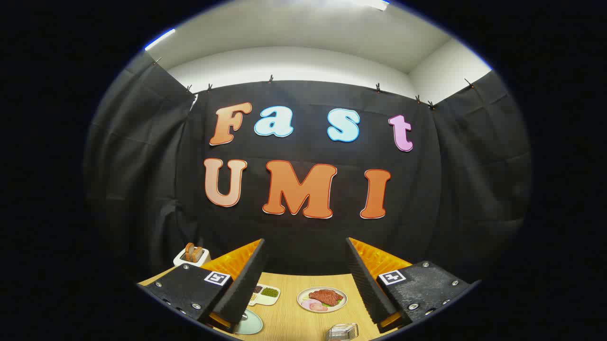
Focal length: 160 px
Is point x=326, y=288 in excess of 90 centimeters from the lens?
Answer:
Nope.
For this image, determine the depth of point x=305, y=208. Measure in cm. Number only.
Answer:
77.1
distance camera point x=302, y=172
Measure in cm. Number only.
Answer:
77.8
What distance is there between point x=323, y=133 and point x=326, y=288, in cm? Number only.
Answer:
87.2
